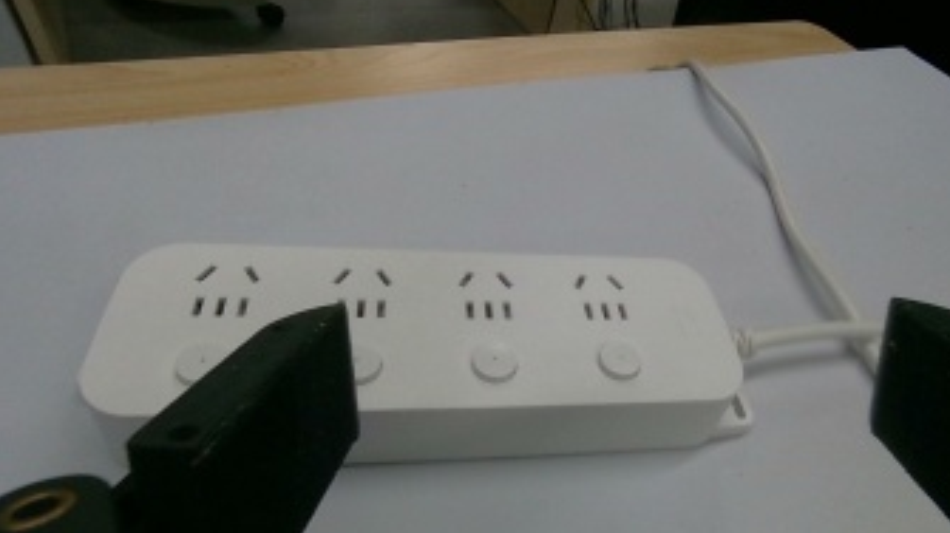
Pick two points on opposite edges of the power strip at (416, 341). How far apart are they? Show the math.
Real size ≈ 7.1 cm
Edge pixels: (413, 457), (420, 253)
Size in the image = √((420 − 413)² + (457 − 253)²) = 204 px
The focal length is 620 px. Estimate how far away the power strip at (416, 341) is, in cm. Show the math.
Distance from the camera = focal length × real size / size in the image = 620 × 7.1 / 204 = 21.6 cm
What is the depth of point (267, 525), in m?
0.074
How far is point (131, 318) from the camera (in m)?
0.181
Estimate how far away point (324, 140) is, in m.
0.305
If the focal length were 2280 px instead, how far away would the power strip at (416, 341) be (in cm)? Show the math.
Distance from the camera = focal length × real size / size in the image = 2280 × 7.1 / 204 = 79.4 cm
